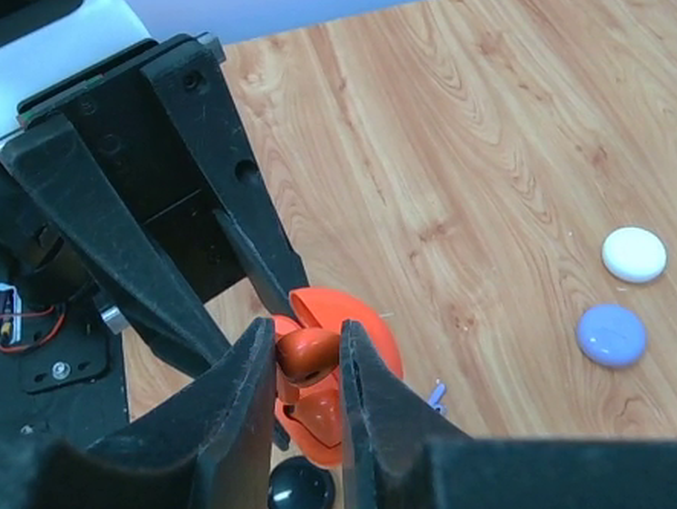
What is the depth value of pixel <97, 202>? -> 17.8 centimetres.
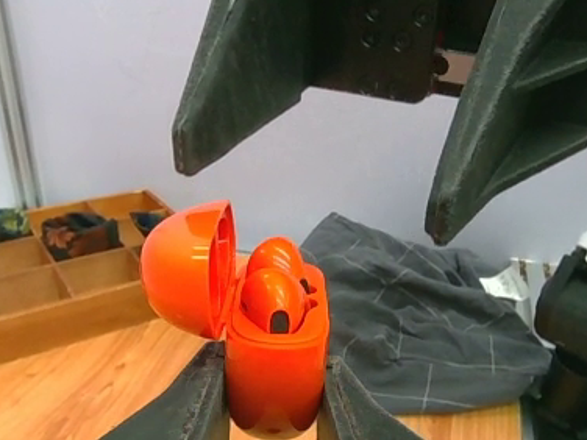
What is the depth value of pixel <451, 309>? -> 60.3 centimetres.
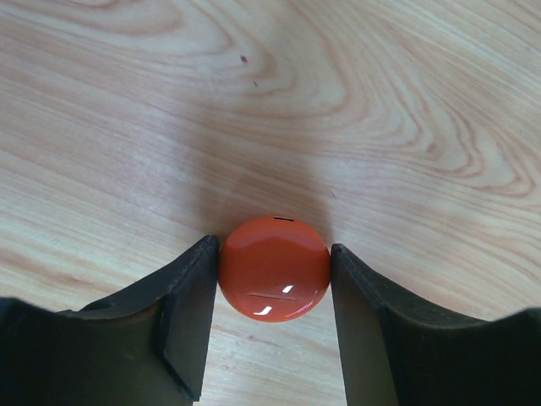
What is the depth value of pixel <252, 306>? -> 13.8 centimetres.
